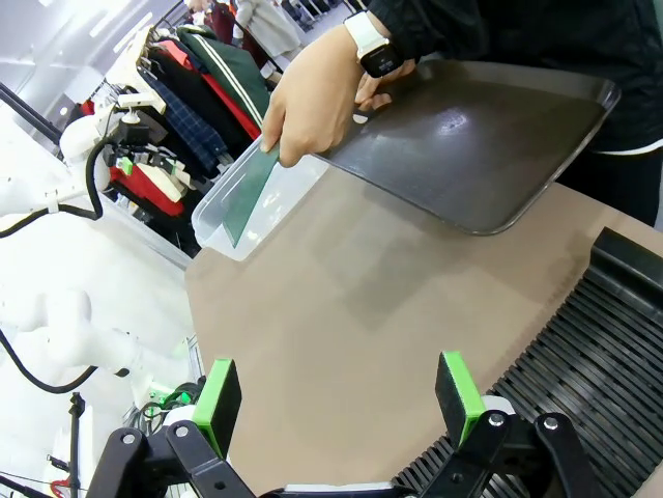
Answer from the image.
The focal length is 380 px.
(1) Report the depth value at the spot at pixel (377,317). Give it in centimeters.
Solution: Approximately 48.7cm.
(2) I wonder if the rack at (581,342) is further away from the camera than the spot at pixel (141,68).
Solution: No.
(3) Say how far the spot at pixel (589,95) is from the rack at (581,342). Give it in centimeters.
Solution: Approximately 24.8cm.
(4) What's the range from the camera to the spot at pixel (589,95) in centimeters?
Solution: Approximately 29.7cm.
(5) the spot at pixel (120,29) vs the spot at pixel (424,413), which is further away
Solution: The spot at pixel (120,29).
